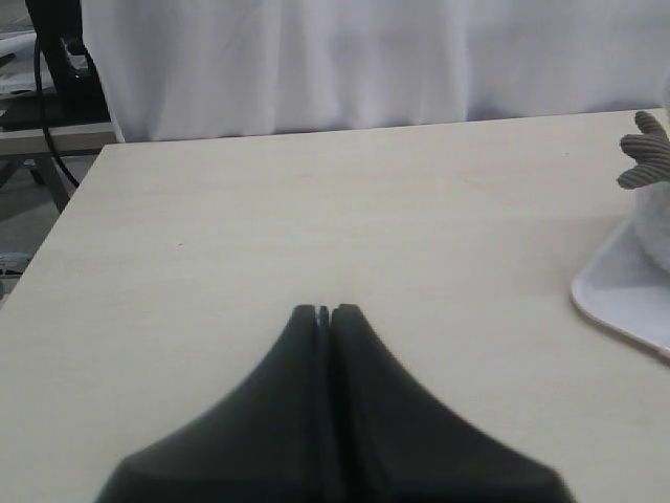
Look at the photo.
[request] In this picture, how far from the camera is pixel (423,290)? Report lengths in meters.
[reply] 0.415 m
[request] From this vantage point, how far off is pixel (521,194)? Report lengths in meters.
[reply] 0.535 m
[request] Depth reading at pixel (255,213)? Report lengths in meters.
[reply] 0.523 m
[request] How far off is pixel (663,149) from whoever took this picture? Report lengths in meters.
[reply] 0.375 m
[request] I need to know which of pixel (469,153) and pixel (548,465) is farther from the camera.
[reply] Pixel (469,153)
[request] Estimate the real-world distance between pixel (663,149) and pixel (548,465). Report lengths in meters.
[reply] 0.238 m
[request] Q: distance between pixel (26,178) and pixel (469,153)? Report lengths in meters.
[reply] 2.167 m
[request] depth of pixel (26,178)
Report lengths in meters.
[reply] 2.211 m
